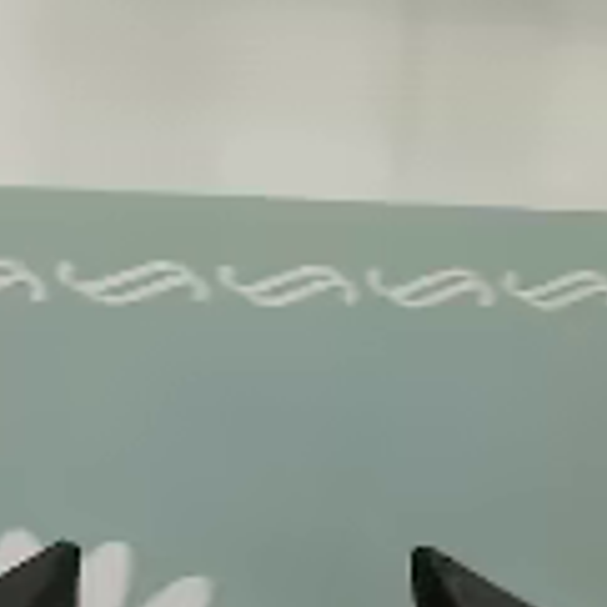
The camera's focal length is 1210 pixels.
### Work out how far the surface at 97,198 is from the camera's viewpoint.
The camera is 0.251 m from the surface at 97,198.

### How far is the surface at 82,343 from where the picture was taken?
It's roughly 0.254 m from the lens.

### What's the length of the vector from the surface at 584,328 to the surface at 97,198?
Approximately 0.124 m.

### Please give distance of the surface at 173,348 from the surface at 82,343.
Roughly 0.020 m.

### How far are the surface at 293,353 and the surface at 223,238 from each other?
My estimate is 0.031 m.

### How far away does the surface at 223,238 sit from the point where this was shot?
The surface at 223,238 sits about 0.262 m away.

